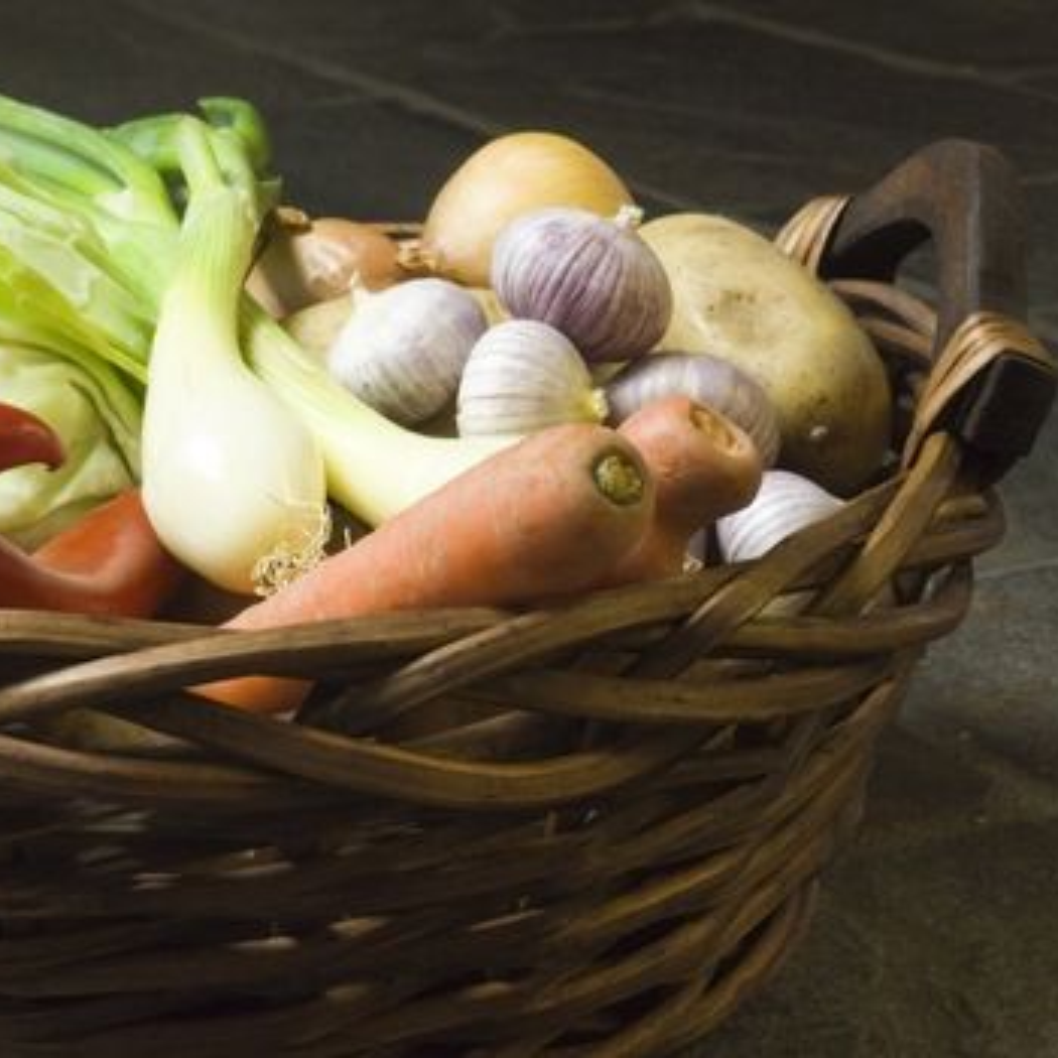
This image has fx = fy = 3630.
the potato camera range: 120.5 cm
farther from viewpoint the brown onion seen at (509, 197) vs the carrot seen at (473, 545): The brown onion
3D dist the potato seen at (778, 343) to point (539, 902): 26.3 cm
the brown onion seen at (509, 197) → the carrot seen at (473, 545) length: 32.2 cm
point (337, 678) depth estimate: 94.4 cm
